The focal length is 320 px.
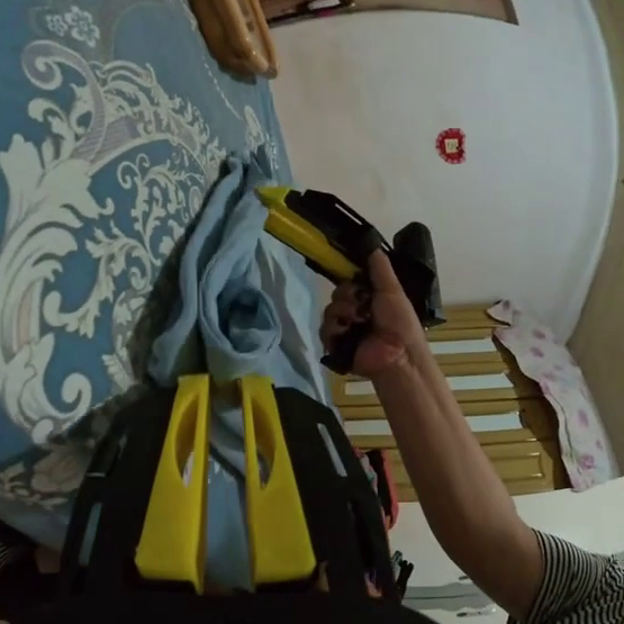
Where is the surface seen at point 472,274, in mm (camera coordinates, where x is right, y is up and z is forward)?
(1534, 406, 2926)

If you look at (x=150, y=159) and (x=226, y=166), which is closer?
(x=150, y=159)

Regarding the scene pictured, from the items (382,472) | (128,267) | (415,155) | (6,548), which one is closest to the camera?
(128,267)

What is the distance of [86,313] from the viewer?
0.135m

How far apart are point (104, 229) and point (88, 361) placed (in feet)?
0.266

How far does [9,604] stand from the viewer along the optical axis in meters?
0.206

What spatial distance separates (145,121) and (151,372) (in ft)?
0.687

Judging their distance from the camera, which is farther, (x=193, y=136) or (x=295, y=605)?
(x=193, y=136)

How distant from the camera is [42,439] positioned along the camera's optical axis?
0.325 feet

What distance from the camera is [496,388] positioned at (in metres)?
2.361

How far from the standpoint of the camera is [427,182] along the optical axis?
2.442 m

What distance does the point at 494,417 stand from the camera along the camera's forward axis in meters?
2.160

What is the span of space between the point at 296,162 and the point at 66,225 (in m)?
2.490

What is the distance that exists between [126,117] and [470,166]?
2.738m

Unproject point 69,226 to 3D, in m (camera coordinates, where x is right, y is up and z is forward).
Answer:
(-0.119, 0.052, 0.131)

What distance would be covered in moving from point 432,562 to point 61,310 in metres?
2.008

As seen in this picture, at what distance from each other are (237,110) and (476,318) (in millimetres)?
3011

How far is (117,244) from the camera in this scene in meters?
0.171

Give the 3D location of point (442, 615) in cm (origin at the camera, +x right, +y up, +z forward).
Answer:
(83.3, -147.0, 111.0)

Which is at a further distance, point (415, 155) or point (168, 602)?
point (415, 155)

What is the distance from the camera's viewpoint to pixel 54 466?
0.105 m

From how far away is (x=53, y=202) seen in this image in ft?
0.396

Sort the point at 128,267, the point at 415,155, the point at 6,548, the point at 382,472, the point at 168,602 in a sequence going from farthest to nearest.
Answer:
the point at 415,155
the point at 382,472
the point at 6,548
the point at 128,267
the point at 168,602
